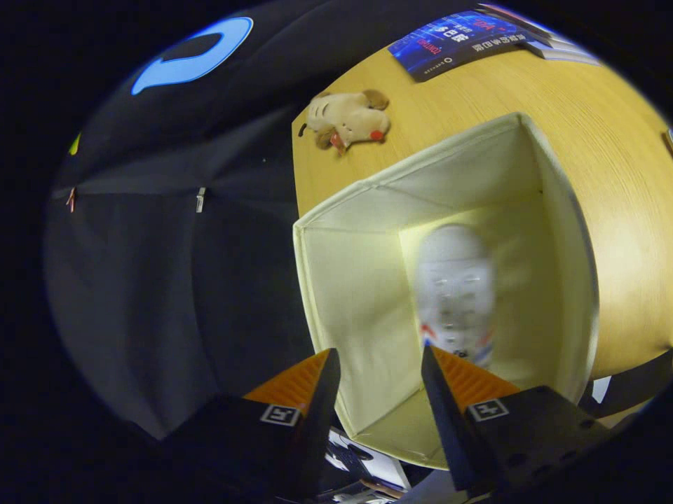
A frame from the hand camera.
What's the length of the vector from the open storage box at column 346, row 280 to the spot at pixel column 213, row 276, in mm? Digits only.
669

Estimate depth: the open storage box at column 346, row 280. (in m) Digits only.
0.228

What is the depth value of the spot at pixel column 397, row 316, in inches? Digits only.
10.3

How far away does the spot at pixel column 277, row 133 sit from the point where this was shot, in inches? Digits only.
28.9

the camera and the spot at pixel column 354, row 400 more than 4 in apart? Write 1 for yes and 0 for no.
1

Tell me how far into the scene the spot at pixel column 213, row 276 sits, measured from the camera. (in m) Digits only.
0.722

